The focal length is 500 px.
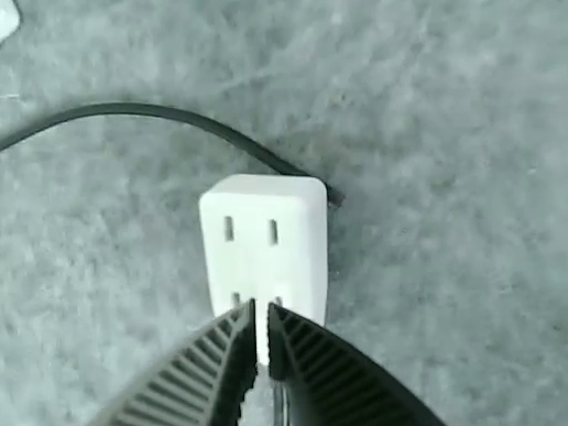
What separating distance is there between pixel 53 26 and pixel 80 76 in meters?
0.018

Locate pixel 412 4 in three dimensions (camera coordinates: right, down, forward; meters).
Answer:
(0.035, -0.057, 0.138)

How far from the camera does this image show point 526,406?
154mm

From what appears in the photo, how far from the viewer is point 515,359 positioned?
0.499 ft

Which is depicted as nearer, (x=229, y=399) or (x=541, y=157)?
(x=229, y=399)

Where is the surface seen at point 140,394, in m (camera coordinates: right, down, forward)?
(-0.026, 0.033, 0.092)

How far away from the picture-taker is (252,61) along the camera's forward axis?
152mm

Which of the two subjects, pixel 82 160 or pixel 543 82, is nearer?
pixel 543 82

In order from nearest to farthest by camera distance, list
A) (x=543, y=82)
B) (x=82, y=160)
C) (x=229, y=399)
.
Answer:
(x=229, y=399) < (x=543, y=82) < (x=82, y=160)

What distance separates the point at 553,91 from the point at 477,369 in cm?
8.5

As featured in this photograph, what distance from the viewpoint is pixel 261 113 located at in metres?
0.155

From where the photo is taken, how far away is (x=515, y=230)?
14.4 cm

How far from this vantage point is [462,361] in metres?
0.156

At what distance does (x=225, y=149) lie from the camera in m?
0.173

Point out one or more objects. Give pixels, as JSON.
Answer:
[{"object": "socket block", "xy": [263, 242]}]

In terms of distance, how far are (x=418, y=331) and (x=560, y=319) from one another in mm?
41

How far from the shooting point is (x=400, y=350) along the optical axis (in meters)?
0.160
